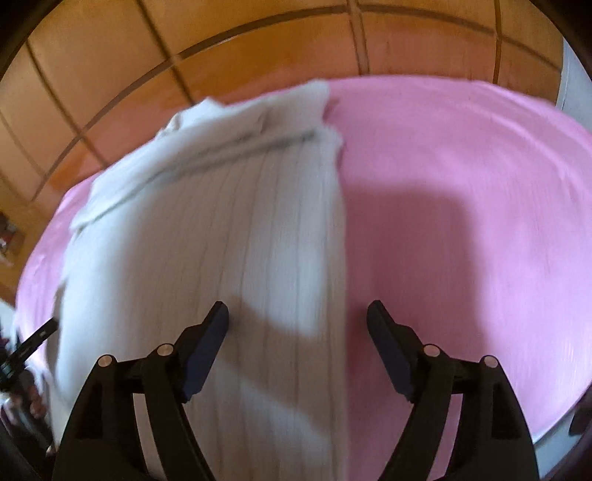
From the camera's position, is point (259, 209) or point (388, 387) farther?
point (259, 209)

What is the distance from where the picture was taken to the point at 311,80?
0.366 metres

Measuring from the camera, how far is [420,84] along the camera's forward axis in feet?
0.937

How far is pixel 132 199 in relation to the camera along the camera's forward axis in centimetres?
25.4

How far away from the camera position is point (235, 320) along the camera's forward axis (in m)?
0.138

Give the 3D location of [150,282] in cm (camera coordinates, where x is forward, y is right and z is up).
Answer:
(17.3, -12.9, -3.5)

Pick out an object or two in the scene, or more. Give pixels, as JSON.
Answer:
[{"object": "pale wall strip", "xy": [574, 81]}]

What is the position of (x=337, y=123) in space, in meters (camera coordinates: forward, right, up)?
(0.247, 0.054, 0.148)

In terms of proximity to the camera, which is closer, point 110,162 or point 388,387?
point 388,387

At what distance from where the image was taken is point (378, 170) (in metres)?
0.188

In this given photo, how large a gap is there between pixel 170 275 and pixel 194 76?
0.420 metres

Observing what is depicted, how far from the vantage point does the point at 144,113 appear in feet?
1.279

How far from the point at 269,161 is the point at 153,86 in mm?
416

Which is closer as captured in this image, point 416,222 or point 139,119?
point 416,222

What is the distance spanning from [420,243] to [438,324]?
0.193 feet

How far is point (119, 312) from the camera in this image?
16.6cm

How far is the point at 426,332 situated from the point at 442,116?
27.7 cm

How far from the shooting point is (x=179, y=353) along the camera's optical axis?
75 millimetres
